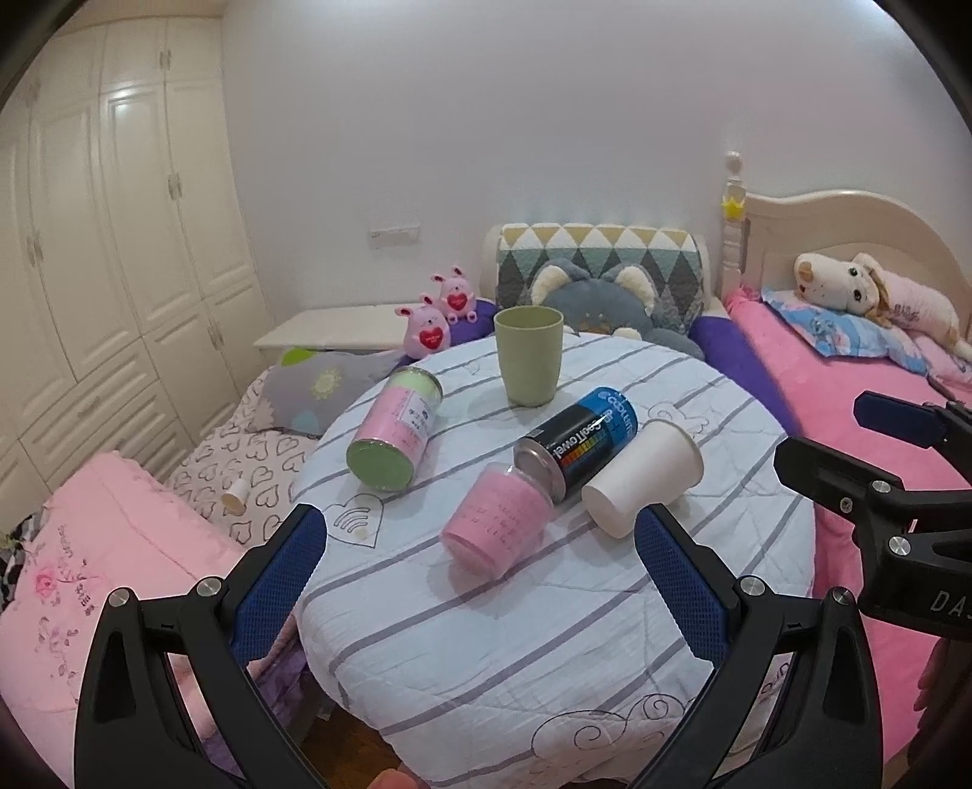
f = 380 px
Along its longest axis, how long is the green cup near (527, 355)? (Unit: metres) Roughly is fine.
0.12 m
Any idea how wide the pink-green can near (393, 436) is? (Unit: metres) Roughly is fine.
0.06 m
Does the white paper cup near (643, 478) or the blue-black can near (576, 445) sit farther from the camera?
the blue-black can
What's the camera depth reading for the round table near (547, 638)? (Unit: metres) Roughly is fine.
0.21 m
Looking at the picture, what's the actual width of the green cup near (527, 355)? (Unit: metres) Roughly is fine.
0.07 m
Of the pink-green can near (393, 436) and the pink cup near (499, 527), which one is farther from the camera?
the pink-green can
